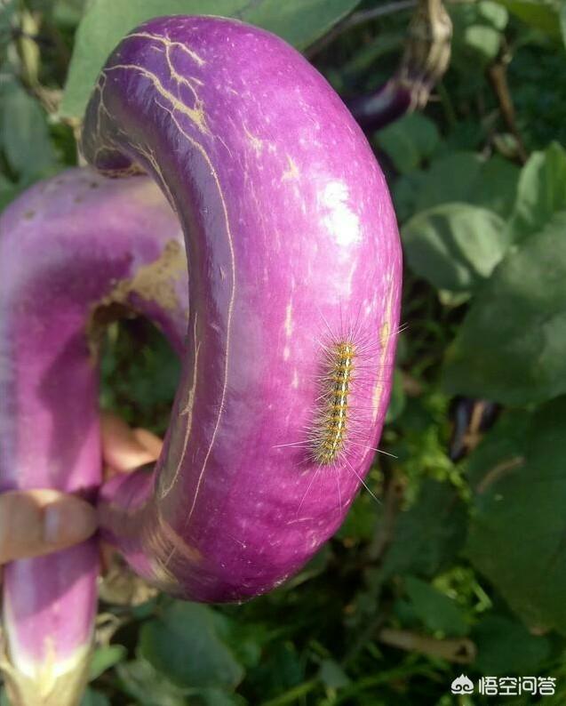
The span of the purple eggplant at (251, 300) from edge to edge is 2 inches.
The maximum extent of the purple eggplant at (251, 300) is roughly 6 inches.
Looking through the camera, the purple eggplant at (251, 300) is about 10 inches away.
